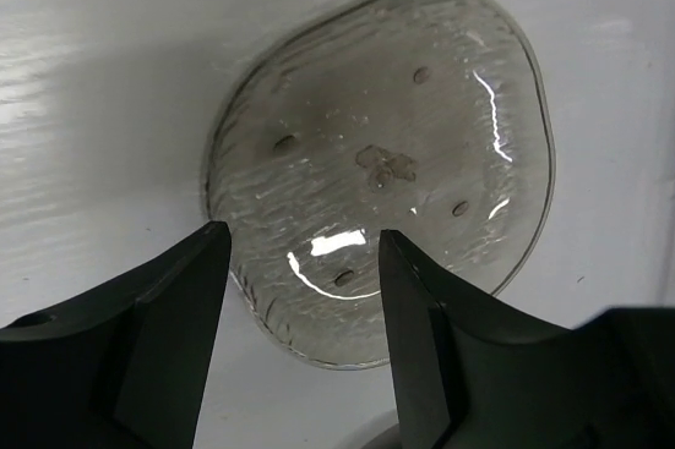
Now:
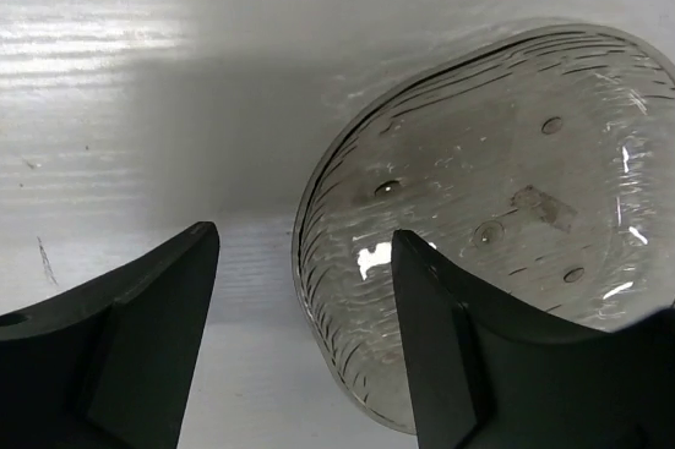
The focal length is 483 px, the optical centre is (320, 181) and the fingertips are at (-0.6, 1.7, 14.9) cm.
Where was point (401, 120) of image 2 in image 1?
[288, 78]
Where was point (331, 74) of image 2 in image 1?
[218, 42]
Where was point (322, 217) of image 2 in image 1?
[224, 178]
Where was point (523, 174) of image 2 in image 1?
[404, 121]
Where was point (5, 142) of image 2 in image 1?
out of view
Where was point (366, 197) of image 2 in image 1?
[266, 154]
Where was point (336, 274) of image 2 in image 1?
[245, 231]
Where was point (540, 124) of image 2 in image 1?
[411, 74]
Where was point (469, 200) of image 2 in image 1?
[360, 148]
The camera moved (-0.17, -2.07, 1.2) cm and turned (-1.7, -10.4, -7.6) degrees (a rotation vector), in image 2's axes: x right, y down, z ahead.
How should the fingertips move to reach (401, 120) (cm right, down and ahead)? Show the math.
Same point in image 1: (288, 78)
Lens distortion: small
With the camera's turn undone = (288, 78) rotated by (1.7, 10.4, 7.6) degrees = (391, 65)
Shift in y = 65 - 120 = -55 px
Pixels from centre = 65 - 181 = -116 px
Depth = (focal length · move down - pixels from centre · move ahead) / shift = (483 · (-2.07) - (-116) · 1.2) / (-55) = (-999.81 - (-139.2)) / (-55) = -860.61 / (-55) = 15.6 cm
Right of the camera = (x - centre x) · depth / focal length = (401 - 320) · 15.6 / 483 = 2.6 cm
Down from the camera = (y - centre y) · depth / focal length = (120 - 181) · 15.6 / 483 = -2.0 cm
Offset = (right, down, depth) - fingertips = (2.6, -2.0, 15.6) - (-0.6, 1.7, 14.9) = (3.2, -3.7, 0.7) cm
Between the fingers? no
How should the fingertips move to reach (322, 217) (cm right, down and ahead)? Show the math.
Same point in image 1: (224, 178)
Lens distortion: small
With the camera's turn undone = (224, 178) rotated by (1.7, 10.4, 7.6) degrees = (315, 157)
Shift in y = 157 - 217 = -60 px
Pixels from centre = 157 - 181 = -24 px
Depth = (focal length · move down - pixels from centre · move ahead) / shift = (483 · (-2.07) - (-24) · 1.2) / (-60) = (-999.81 - (-28.8)) / (-60) = -971.01 / (-60) = 16.2 cm
Right of the camera = (x - centre x) · depth / focal length = (322 - 320) · 16.2 / 483 = 0.1 cm
Down from the camera = (y - centre y) · depth / focal length = (217 - 181) · 16.2 / 483 = 1.2 cm
Offset = (right, down, depth) - fingertips = (0.1, 1.2, 16.2) - (-0.6, 1.7, 14.9) = (0.7, -0.5, 1.3) cm
Between the fingers? maybe
